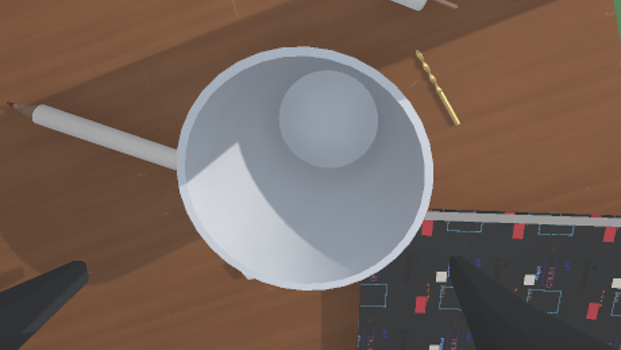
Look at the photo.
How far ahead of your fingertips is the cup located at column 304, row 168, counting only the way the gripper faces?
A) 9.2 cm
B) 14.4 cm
B)
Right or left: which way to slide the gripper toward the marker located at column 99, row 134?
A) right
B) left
B)
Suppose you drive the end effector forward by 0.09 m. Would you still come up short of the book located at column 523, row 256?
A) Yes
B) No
A)
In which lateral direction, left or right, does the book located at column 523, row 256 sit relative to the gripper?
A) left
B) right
B)
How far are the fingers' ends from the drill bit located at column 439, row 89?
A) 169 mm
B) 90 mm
A)
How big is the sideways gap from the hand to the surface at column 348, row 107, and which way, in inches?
right: 0.7 in
